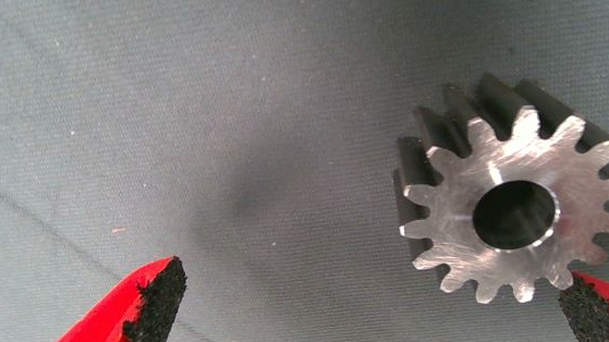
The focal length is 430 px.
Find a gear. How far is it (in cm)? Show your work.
Location: (518, 202)
Endpoints: (441, 288), (563, 106)
Size in the image = √((563 - 441)² + (288 - 106)²) = 219 px
Physical size ≈ 4.0 cm
Distance from the camera = focal length × physical size / size in the image = 430 × 4.0 / 219 = 7.9 cm
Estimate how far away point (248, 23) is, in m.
0.086
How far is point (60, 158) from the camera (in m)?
0.102
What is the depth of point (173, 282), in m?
0.092
